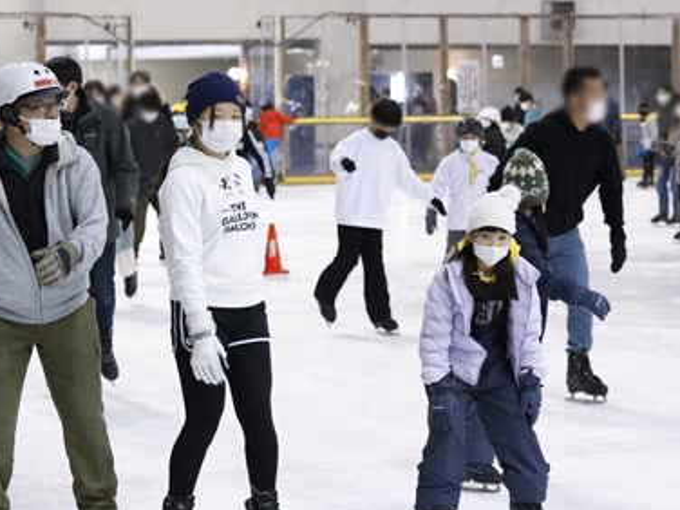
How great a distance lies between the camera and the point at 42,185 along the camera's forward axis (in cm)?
541

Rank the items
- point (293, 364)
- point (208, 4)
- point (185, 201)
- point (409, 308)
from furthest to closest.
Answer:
point (208, 4), point (409, 308), point (293, 364), point (185, 201)

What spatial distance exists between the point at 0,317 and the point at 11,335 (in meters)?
0.07

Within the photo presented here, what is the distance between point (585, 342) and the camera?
29.6ft

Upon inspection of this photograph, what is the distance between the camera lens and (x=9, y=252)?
543 cm

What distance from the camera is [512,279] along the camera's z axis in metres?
5.87

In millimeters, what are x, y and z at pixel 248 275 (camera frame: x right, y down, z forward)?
(-277, 63, 5564)

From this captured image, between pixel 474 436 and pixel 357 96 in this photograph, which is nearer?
pixel 474 436

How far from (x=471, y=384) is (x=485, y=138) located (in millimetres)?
6330

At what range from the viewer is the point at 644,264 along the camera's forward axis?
1650 cm

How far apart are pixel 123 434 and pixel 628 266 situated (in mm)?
9016

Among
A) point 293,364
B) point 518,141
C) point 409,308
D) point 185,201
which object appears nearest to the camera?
point 185,201

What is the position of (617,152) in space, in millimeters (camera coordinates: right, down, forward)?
(668, -246, 4444)

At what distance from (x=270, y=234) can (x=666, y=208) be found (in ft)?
23.8

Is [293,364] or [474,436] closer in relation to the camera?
[474,436]

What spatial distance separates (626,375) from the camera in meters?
9.95

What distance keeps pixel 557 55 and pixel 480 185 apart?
921 centimetres

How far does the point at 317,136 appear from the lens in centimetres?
3327

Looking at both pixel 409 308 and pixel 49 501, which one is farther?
pixel 409 308

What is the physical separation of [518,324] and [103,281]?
3937 millimetres

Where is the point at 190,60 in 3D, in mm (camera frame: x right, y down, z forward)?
(-2700, -3519, 33183)

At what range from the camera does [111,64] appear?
3846mm

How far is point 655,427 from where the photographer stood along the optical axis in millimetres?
8284
